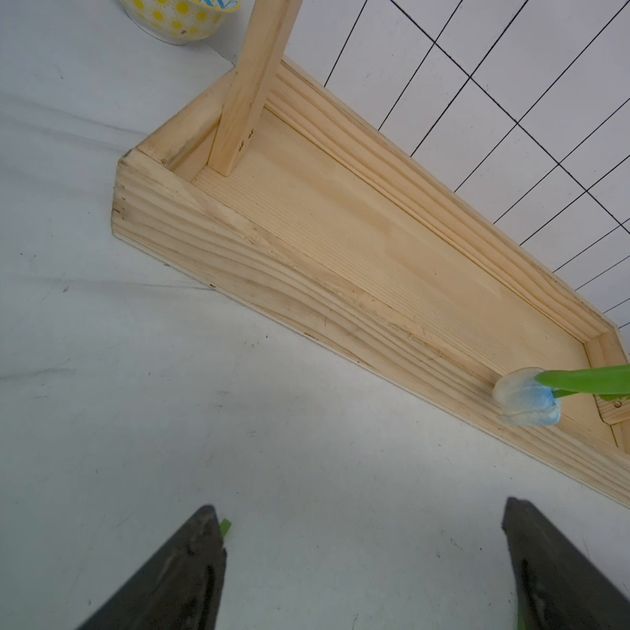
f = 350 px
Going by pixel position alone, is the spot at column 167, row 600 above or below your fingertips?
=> below
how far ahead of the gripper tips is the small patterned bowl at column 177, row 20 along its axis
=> 30.6 cm
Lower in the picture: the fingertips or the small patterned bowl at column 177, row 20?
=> the fingertips
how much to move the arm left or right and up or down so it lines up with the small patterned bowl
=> left by 14.8 cm, up by 16.1 cm
